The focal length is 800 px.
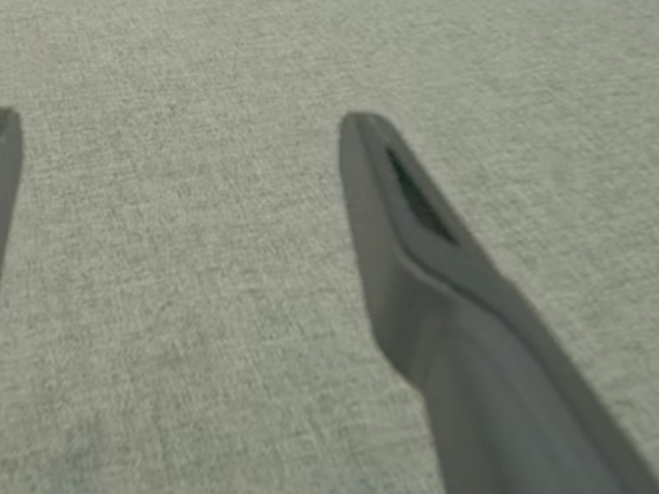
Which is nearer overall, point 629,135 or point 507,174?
point 507,174

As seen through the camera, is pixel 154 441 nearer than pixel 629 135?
Yes

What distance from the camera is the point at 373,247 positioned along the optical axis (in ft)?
0.327

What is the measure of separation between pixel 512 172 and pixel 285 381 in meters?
0.090

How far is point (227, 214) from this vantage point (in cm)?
18.4

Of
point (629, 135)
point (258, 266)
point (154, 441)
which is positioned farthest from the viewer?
point (629, 135)

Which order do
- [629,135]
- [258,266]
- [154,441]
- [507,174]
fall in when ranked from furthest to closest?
[629,135] > [507,174] > [258,266] > [154,441]

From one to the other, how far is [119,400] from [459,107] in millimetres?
131

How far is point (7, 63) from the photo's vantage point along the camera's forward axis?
21.9 cm

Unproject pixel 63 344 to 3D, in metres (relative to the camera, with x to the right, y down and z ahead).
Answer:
(-0.051, 0.019, 0.152)

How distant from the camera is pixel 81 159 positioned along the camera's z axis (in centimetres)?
19.1

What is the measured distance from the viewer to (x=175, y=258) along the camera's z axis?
172mm

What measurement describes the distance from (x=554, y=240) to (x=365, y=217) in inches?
4.10

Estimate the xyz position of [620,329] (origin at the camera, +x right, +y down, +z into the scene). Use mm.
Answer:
(57, 15, 181)

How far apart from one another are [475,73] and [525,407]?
0.183 m

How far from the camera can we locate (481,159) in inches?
8.41

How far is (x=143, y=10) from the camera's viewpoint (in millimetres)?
256

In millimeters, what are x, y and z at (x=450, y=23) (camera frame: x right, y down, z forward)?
(41, -75, 272)

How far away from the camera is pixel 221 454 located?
0.143m

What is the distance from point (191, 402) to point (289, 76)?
0.114 meters

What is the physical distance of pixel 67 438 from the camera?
13.9cm

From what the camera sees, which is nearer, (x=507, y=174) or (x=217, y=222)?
(x=217, y=222)

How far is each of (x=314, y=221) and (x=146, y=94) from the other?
6.6 cm
